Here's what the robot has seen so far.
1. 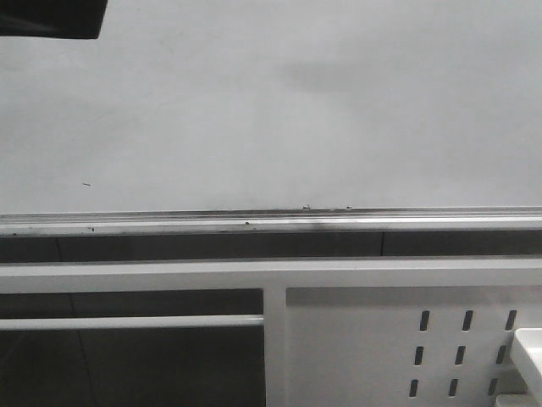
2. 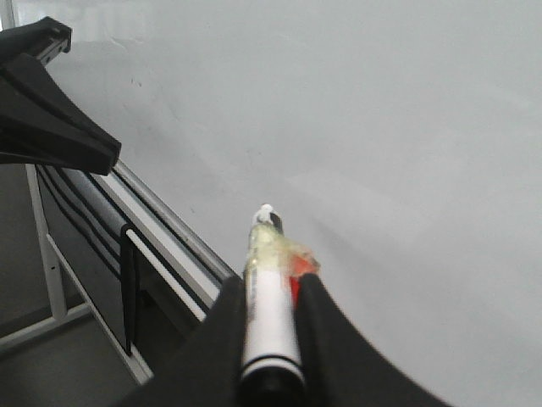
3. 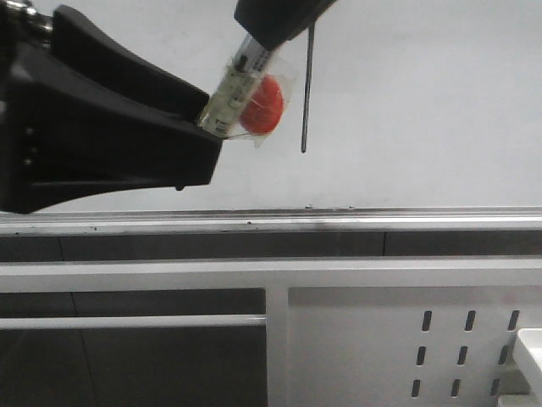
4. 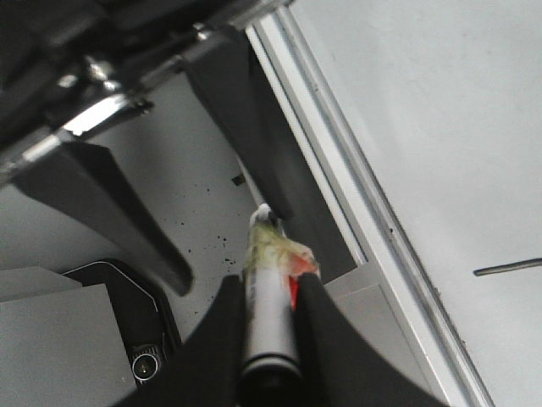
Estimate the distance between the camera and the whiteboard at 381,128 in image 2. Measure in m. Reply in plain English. I'd say 0.232 meters.
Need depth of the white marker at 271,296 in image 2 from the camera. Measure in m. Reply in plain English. Approximately 0.105 meters.
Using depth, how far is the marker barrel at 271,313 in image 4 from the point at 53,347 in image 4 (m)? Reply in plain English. Straight line: 0.685 meters.
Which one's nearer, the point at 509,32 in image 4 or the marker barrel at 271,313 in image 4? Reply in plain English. The marker barrel at 271,313 in image 4 is in front.
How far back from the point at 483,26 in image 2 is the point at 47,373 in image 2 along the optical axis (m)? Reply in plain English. Approximately 1.009 meters.
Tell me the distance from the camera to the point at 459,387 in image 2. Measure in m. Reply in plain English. Roughly 0.243 meters from the viewpoint.
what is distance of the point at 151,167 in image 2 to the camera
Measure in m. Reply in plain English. Around 0.470 meters.
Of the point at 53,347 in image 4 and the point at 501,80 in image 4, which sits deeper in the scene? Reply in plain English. It would be the point at 53,347 in image 4.
